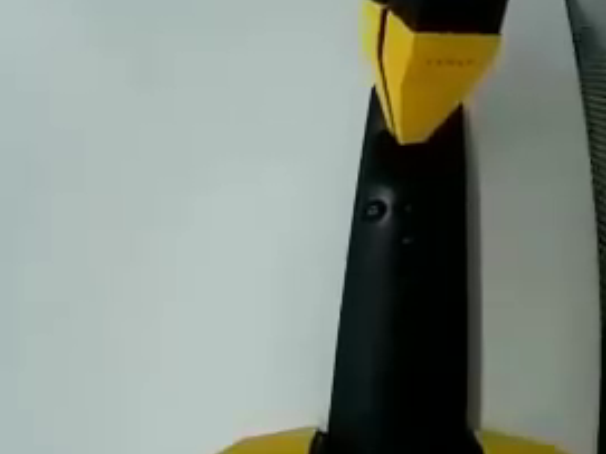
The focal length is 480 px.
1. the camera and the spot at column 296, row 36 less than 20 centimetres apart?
Nope.
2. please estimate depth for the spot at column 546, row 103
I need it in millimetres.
About 179 millimetres.
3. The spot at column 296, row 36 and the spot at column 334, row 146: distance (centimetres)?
About 8.3 centimetres.
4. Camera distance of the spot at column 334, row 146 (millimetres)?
About 189 millimetres.
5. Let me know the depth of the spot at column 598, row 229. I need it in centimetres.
About 15.8 centimetres.
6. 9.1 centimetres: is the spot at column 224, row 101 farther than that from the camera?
Yep.
